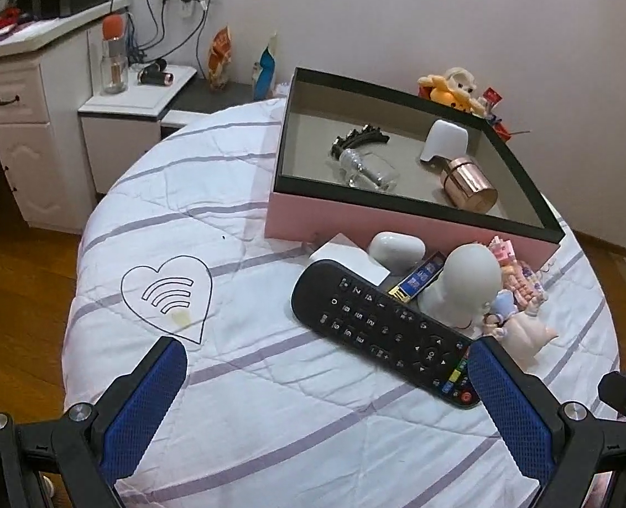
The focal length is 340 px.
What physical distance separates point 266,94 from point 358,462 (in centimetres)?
111.0

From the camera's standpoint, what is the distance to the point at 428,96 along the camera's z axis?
1.043 metres

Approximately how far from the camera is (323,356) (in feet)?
0.685

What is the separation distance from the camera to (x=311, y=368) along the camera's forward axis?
0.201 meters

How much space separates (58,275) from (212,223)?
40.02 inches

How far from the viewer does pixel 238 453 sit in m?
0.158

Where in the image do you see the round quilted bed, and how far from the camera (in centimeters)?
[277,430], 17.1 centimeters

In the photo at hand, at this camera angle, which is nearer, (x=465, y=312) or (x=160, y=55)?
(x=465, y=312)

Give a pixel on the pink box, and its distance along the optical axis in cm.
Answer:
[405, 223], 25.4 cm

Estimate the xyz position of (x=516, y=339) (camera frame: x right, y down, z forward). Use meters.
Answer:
(0.152, 0.066, 0.217)

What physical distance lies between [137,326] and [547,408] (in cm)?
21.0

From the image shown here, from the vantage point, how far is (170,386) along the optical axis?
0.096 meters

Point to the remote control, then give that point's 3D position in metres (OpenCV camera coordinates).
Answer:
(382, 332), at (0.044, 0.049, 0.207)

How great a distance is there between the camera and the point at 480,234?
0.858 ft

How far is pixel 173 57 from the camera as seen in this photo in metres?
1.052

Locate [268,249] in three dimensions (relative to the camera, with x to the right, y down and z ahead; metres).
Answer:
(-0.034, -0.003, 0.256)

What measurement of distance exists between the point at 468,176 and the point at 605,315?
0.244 metres

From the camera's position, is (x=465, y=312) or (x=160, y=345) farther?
(x=465, y=312)

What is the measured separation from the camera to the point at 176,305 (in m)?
0.207

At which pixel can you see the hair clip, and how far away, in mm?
(359, 137), 370 mm

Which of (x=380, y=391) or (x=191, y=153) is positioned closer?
(x=380, y=391)
